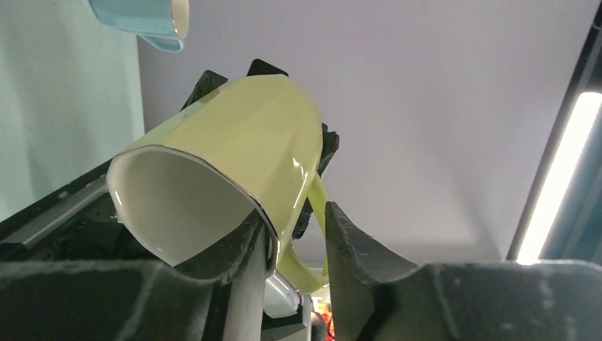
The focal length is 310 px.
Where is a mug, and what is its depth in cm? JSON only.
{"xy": [222, 163], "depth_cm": 11.6}
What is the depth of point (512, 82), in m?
0.679
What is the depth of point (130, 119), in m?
0.549
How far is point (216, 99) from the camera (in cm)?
15.4
